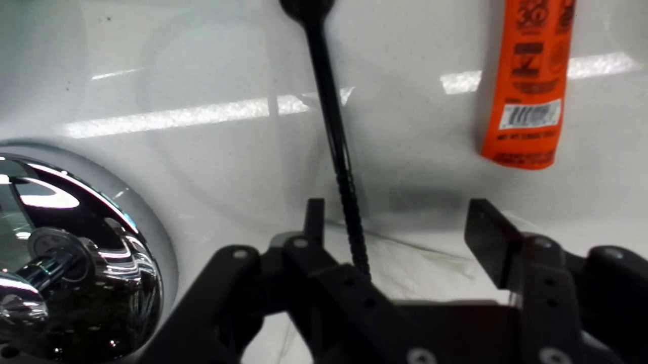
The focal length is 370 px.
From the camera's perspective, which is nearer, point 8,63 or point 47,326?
point 8,63

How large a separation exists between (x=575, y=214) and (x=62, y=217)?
240mm

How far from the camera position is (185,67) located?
15.7cm

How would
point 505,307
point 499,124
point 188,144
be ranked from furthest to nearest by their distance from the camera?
point 188,144 → point 499,124 → point 505,307

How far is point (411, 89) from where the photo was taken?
0.153 m

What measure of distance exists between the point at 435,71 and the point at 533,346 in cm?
10.9

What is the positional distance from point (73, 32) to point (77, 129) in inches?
1.71

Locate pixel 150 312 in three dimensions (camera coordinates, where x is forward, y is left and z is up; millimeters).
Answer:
(198, 94, -69)

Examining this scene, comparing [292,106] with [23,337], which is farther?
[23,337]

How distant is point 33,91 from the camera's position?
0.168m

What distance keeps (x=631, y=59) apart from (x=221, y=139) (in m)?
0.168

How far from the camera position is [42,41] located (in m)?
0.158

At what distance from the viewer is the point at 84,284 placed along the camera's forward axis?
0.194 meters

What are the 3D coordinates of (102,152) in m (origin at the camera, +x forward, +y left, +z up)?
(0.177, 0.107, 0.015)

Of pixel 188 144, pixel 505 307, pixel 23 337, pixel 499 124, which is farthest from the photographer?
pixel 23 337

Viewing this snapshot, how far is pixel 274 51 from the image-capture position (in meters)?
0.152

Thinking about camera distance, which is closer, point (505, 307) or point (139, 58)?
point (505, 307)

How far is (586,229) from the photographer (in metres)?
0.172

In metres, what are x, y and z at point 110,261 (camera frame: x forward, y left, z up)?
(0.187, 0.109, -0.040)

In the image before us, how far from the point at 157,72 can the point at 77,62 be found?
0.036 m

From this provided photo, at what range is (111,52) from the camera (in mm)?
158

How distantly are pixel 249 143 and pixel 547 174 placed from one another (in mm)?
132

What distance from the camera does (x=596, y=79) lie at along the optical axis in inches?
5.73
